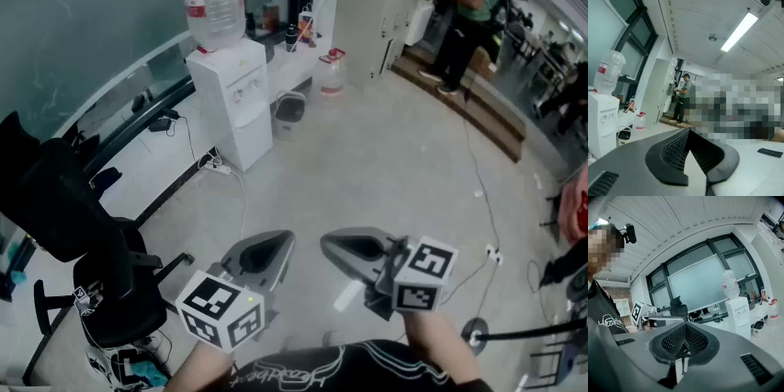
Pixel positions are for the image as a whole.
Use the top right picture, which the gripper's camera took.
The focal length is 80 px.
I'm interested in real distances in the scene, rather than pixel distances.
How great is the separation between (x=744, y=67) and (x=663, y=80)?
3.325 meters

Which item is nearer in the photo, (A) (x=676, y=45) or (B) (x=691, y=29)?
(B) (x=691, y=29)

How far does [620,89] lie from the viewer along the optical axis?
61.64 inches

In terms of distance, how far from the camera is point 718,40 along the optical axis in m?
1.819

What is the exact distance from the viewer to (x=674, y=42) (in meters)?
2.491

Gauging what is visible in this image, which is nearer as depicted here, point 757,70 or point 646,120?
point 646,120

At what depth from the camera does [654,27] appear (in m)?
1.526

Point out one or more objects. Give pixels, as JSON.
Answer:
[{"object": "dispenser", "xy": [599, 123]}]

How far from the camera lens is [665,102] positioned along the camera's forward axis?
8.718 ft

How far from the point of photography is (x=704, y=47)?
2349 millimetres

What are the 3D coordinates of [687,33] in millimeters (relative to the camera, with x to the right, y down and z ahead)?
(41, -1971, 1866)

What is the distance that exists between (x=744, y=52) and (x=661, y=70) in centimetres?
264.2

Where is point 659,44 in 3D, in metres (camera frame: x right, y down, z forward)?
(-0.778, -1.549, 1.845)

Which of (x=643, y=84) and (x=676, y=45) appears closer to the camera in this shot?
(x=643, y=84)

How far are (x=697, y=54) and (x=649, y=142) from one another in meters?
3.516

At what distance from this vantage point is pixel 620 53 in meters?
0.583

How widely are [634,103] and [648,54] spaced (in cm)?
136.6

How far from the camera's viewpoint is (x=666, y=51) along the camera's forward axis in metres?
2.393
